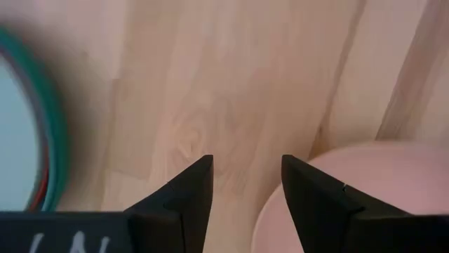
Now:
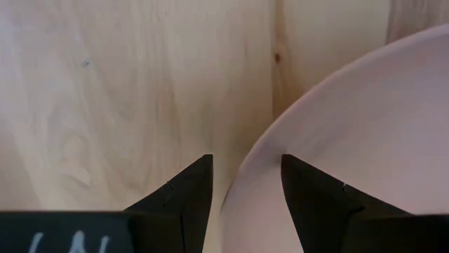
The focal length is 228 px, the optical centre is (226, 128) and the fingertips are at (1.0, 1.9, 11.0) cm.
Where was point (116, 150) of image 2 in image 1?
[215, 144]
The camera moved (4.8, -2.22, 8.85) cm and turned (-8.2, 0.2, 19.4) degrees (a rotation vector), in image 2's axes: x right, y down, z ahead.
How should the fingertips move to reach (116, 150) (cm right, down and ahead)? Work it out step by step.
Match in image 1: (215, 144)
Lens distortion: small
Corrected for the turn = (215, 144) rotated by (8.2, -0.2, -19.4) degrees = (215, 115)
Shift in x = 215 - 116 = 99 px
Pixels from centre = 215 - 226 = -11 px
Depth = (focal length * move right - pixels from centre * move ahead) / shift = (228 * 4.8 - (-11) * 8.85) / 99 = (1094.4 - (-97.35)) / 99 = 1191.75 / 99 = 12.0 cm
Right of the camera = (x - centre x) * depth / focal length = (116 - 226) * 12.0 / 228 = -5.8 cm
Down from the camera = (y - centre y) * depth / focal length = (150 - 128) * 12.0 / 228 = 1.2 cm
From the fingertips = (right, down, depth) - fingertips = (-5.8, 1.2, 12.0) - (1.0, 1.9, 11.0) = (-6.8, -0.7, 1.0) cm
Would the fingertips close on that exact spot? no
